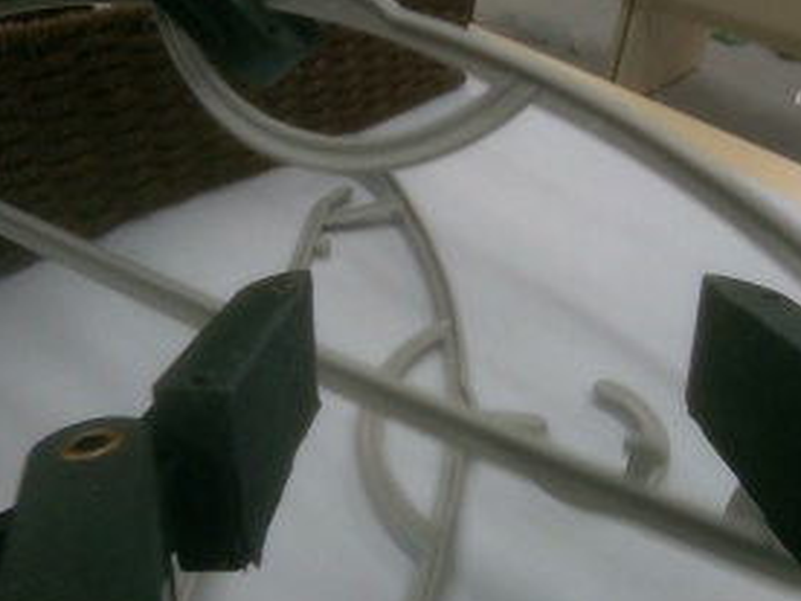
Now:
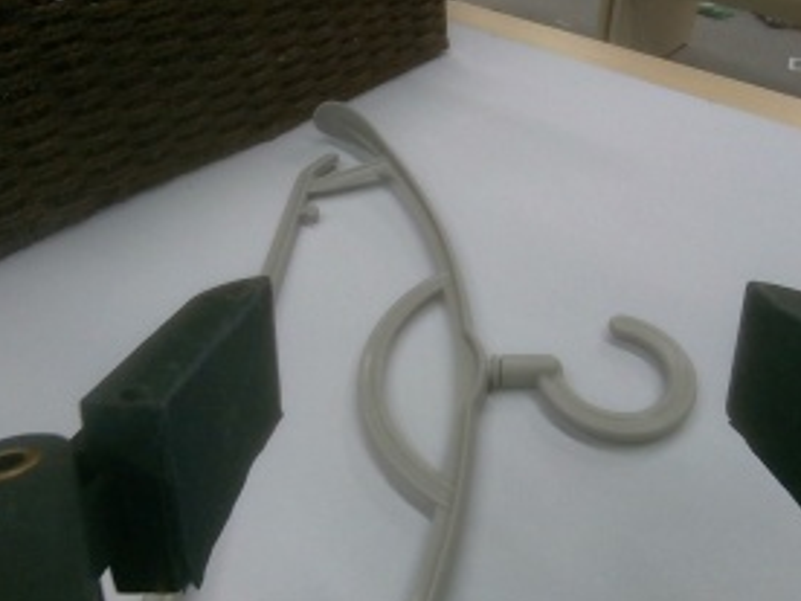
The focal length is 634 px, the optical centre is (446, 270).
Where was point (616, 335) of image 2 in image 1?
[600, 398]
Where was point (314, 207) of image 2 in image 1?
[327, 240]
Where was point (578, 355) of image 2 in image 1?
[564, 416]
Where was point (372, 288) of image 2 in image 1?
[377, 330]
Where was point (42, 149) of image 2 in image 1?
[74, 168]
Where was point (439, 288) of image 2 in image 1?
[440, 337]
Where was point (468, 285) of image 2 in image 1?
[467, 335]
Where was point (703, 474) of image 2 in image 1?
[667, 542]
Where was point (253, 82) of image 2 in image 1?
[278, 111]
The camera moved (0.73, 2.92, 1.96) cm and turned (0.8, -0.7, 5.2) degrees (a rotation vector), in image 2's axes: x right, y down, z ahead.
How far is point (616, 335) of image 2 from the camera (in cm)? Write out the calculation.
In image 1: (600, 398)
Lens distortion: small
Without the rotation = (600, 398) rotated by (-0.8, 0.7, -5.2) degrees = (620, 393)
Disparity in y = 393 - 335 = 58 px
Pixels from centre = 393 - 270 = 123 px
Depth = (focal length × move down - pixels from centre × move ahead) / disparity = (634 × 2.92 - 123 × 1.96) / 58 = (1851.28 - 241.08) / 58 = 1610.2 / 58 = 27.8 cm
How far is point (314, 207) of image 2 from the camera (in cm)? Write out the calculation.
In image 1: (327, 240)
Lens distortion: small
Without the rotation = (327, 240) rotated by (-0.8, 0.7, -5.2) degrees = (333, 259)
Disparity in y = 259 - 207 = 52 px
Pixels from centre = 259 - 270 = -11 px
Depth = (focal length × move down - pixels from centre × move ahead) / disparity = (634 × 2.92 - (-11) × 1.96) / 52 = (1851.28 - (-21.56)) / 52 = 1872.84 / 52 = 36.0 cm
